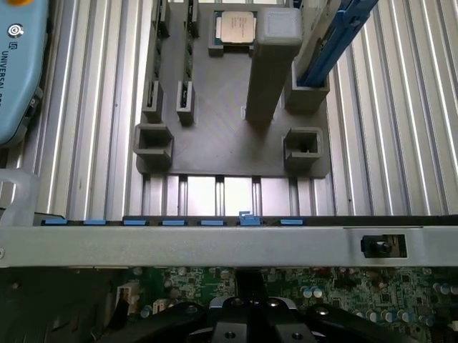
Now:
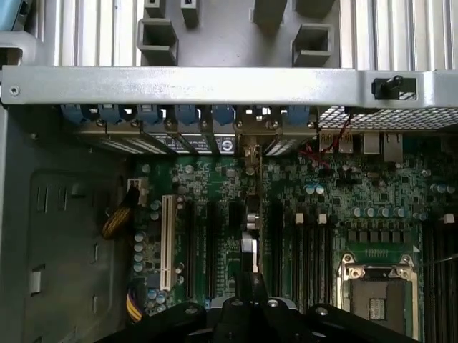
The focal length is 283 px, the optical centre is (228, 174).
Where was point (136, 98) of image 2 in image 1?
[123, 261]
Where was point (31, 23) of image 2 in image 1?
[34, 122]
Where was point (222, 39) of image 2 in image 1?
[216, 136]
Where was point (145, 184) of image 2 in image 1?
[136, 288]
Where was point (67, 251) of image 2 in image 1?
out of view
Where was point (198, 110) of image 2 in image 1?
hidden
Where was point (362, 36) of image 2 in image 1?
[349, 131]
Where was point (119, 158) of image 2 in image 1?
hidden
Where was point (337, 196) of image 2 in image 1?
[336, 298]
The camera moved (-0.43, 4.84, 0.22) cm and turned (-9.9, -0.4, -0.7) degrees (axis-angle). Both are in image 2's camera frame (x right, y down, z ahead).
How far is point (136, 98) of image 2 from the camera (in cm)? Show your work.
In image 1: (123, 261)
Lens distortion: small
With the camera's turn undone = (123, 261) rotated by (9.9, 0.4, 0.7) degrees = (128, 208)
Parallax in y = 208 - 98 = 110 px
Pixels from centre = 208 - 174 = 34 px
Depth = (focal length * move down - pixels from centre * move ahead) / parallax = (283 * 4.84 - 34 * 0.22) / 110 = (1369.72 - 7.48) / 110 = 1362.24 / 110 = 12.4 cm
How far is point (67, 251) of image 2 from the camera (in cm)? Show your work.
In image 1: out of view, so can't triangulate
Estimated depth: about 17.5 cm
